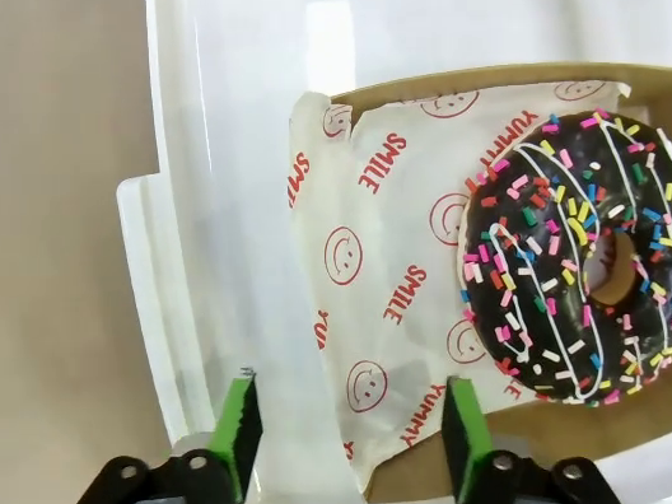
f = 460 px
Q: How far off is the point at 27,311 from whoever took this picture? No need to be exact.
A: About 0.19 m.
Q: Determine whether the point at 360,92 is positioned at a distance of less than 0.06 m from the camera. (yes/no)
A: No.
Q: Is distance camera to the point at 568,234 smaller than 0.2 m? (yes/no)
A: Yes.
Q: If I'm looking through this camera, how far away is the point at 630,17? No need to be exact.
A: About 0.14 m.
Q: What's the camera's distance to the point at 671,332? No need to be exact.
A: About 0.12 m.
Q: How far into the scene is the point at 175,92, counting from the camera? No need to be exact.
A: About 0.15 m.
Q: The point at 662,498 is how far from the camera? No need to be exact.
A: About 0.17 m.
